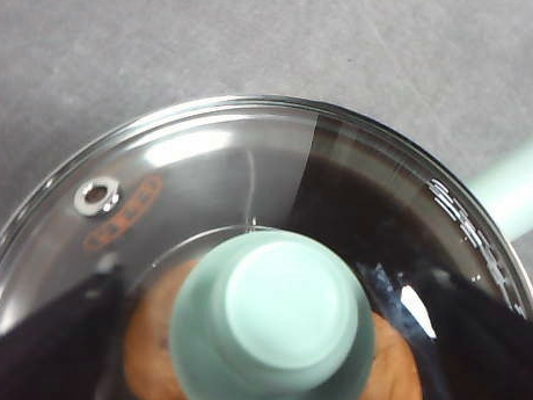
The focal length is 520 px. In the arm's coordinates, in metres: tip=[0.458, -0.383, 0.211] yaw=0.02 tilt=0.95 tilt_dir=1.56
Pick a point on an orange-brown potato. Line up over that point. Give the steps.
Orange-brown potato: at (391, 383)
Spot straight below the gripper: (277, 277)
Gap right in the image ~ 0.034 m
Gap up in the image ~ -0.015 m
Image right, in the arm's axes = (cos(yaw), sin(yaw)) = (cos(0.02), sin(0.02)) = (1.000, 0.020)
Image up, in the arm's axes = (-sin(yaw), cos(yaw)) = (-0.020, 1.000)
Move = gap right * image right + gap up * image up = 0.034 * (1.000, 0.020) + (-0.015) * (-0.020, 1.000) = (0.034, -0.014) m
New position = tip + move = (0.458, -0.383) + (0.034, -0.014) = (0.492, -0.397) m
Distance to move = sqrt(0.034**2 + (-0.014)**2) = 0.037 m
Lined up before the move (within 0.02 m)? 0.037 >= 0.02, so no
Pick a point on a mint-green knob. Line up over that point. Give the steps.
Mint-green knob: at (283, 308)
Spot straight below the gripper: (277, 277)
Gap right in the image ~ 0.000 m
Gap up in the image ~ -0.011 m
Image right, in the arm's axes = (cos(yaw), sin(yaw)) = (cos(0.02), sin(0.02)) = (1.000, 0.020)
Image up, in the arm's axes = (-sin(yaw), cos(yaw)) = (-0.020, 1.000)
Move = gap right * image right + gap up * image up = 0.000 * (1.000, 0.020) + (-0.011) * (-0.020, 1.000) = (0.000, -0.011) m
New position = tip + move = (0.458, -0.383) + (0.000, -0.011) = (0.458, -0.394) m
Distance to move = sqrt(0.000**2 + (-0.011)**2) = 0.011 m
Lined up before the move (within 0.02 m)? 0.011 < 0.02, so yes
